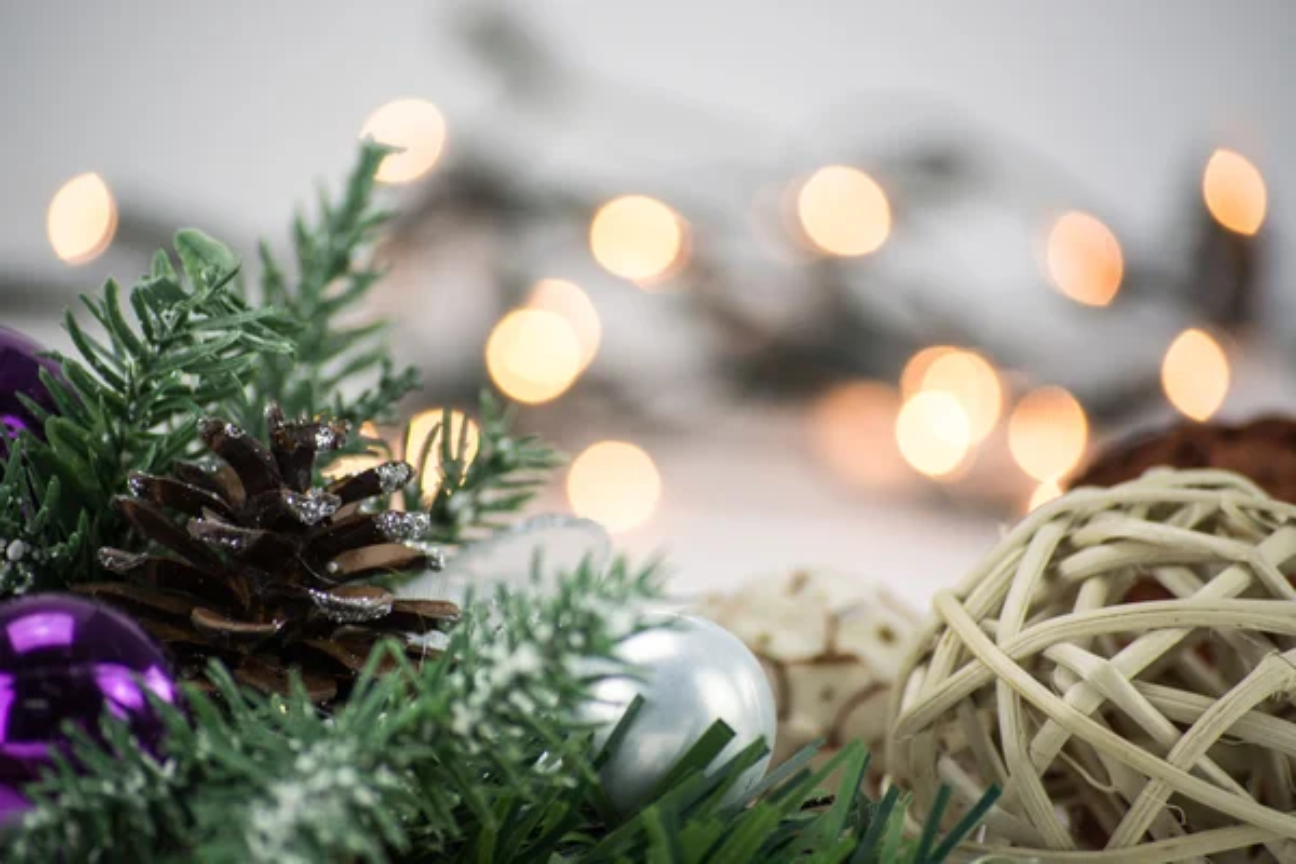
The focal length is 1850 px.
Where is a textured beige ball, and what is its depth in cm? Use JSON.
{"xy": [821, 655], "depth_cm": 34.6}
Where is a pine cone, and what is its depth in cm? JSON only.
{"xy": [273, 558], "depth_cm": 27.2}
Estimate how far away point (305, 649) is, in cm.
27.5
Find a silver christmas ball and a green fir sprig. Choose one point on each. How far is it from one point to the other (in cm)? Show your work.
Silver christmas ball: pixel (681, 705), depth ~ 26.8 cm
Green fir sprig: pixel (331, 314), depth ~ 33.7 cm
Difference across the image ~ 8.7 cm
Depth difference = 33.7 - 26.8 = 6.9 cm
Distance = sqrt(difference across the image**2 + depth difference**2) = sqrt(8.7**2 + 6.9**2) = 11.1 cm
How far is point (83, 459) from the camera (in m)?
0.282
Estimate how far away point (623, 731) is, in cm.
26.7
